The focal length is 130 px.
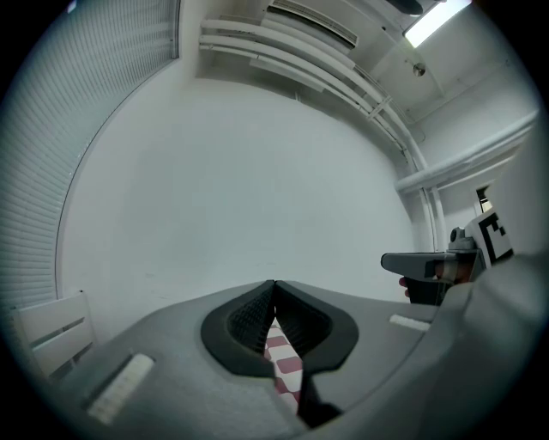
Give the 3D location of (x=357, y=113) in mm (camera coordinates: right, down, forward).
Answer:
(1191, -1521, 1351)

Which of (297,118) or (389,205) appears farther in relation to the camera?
(389,205)

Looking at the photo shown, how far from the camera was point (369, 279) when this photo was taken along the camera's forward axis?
0.818 m

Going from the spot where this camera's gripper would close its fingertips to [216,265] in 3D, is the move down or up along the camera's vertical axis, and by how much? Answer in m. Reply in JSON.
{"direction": "down", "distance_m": 0.157}

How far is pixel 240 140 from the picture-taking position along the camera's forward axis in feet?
2.377

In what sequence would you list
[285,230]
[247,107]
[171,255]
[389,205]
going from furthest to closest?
[389,205]
[247,107]
[285,230]
[171,255]

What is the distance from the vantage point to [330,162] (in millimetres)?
956

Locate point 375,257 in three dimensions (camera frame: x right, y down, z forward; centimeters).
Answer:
(84.4, 31.8, 89.7)

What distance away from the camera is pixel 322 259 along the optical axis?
2.369ft

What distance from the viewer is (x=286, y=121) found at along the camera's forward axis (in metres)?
0.908

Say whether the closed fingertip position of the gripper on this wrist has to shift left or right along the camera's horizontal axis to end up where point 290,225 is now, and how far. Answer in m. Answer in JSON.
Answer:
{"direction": "right", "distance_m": 0.082}

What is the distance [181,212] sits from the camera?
0.533 meters

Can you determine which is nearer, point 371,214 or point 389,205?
point 371,214

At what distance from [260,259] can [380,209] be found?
126.0 cm

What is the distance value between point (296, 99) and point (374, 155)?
119.5cm

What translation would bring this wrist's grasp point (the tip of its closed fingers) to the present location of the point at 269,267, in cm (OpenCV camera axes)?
(-2.8, 18.4, 50.2)

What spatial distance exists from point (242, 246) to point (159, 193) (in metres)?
0.492

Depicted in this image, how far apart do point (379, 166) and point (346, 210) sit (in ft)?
3.634

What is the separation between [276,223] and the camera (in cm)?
68.0

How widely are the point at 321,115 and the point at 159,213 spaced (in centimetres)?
163.9

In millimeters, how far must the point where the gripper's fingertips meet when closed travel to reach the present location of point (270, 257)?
534

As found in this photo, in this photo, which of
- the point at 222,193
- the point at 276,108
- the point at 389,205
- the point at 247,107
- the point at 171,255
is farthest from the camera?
the point at 389,205

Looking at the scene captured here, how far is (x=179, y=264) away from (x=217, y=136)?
29.11 inches

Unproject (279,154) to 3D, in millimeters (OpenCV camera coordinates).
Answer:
(34, -426, 796)

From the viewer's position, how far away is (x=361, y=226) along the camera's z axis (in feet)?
2.985

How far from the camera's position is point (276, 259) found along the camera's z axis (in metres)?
0.633

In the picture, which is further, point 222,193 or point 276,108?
point 276,108
